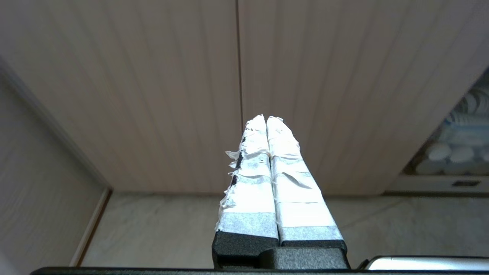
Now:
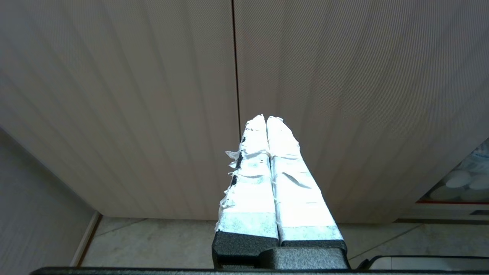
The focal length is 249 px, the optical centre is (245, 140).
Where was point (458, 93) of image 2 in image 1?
[426, 59]
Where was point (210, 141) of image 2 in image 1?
[214, 108]
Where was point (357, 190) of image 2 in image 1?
[346, 159]
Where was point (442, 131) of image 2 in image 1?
[416, 97]
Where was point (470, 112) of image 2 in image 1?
[438, 77]
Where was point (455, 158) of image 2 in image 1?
[431, 124]
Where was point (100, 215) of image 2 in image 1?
[110, 191]
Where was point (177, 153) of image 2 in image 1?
[184, 121]
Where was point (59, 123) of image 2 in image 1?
[81, 92]
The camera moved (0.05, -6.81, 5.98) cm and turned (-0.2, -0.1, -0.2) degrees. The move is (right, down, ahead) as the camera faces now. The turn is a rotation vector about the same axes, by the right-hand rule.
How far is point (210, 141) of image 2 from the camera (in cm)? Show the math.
Same point in image 1: (214, 108)
Lens distortion: small
With the camera's turn undone = (214, 108) rotated by (0.2, 0.1, 0.2) degrees = (215, 107)
Parallax in y = 107 − 141 = -34 px
Pixels from centre = 107 − 140 = -33 px
Depth = (focal length × move down − pixels from centre × move ahead) / parallax = (249 × (-6.81) − (-33) × 5.98) / (-34) = (-1695.69 − (-197.34)) / (-34) = -1498.35 / (-34) = 44.1 cm
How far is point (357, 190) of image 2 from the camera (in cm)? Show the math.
Same point in image 1: (346, 159)
Lens distortion: small
With the camera's turn undone = (346, 159) rotated by (0.2, 0.1, 0.2) degrees = (346, 158)
Parallax in y = 158 − 190 = -32 px
Pixels from centre = 158 − 140 = 18 px
Depth = (focal length × move down − pixels from centre × move ahead) / parallax = (249 × (-6.81) − 18 × 5.98) / (-32) = (-1695.69 − 107.64) / (-32) = -1803.33 / (-32) = 56.4 cm
